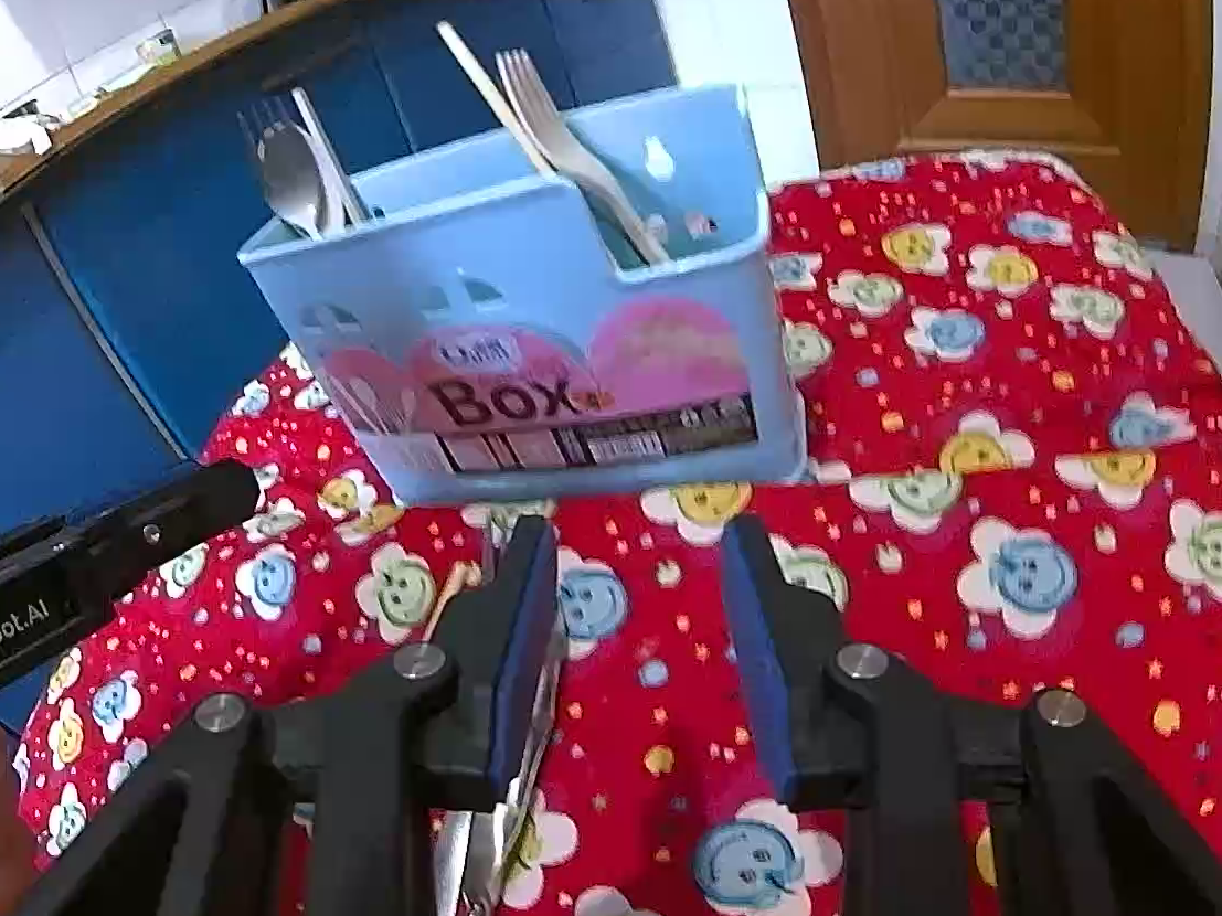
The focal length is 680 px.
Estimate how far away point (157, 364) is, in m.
0.564
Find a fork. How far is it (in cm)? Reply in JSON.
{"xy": [524, 87], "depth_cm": 21.4}
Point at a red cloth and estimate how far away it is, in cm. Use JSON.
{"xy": [1083, 525], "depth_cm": 18.1}
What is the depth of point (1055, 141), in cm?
111.1
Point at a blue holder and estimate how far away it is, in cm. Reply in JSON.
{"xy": [488, 347], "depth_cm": 21.8}
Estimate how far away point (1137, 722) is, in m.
0.127
